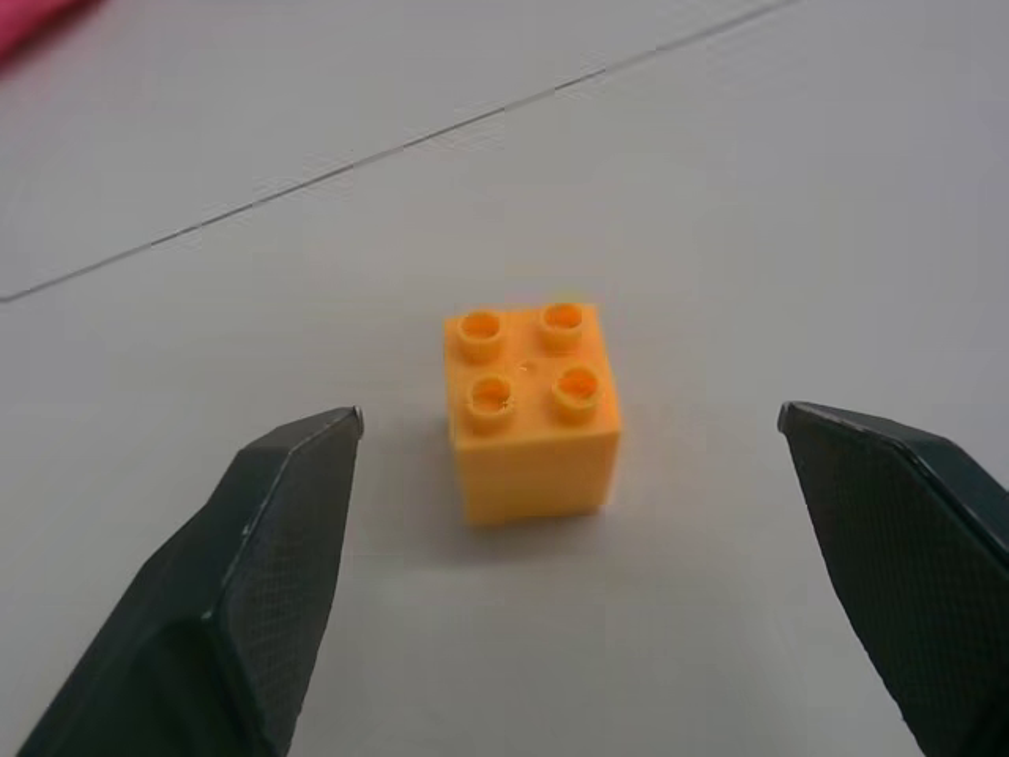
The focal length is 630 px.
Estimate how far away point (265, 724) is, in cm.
6.2
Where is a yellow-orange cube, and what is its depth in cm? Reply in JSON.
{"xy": [528, 412], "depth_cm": 10.5}
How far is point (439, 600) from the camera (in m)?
0.113
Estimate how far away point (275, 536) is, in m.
0.065
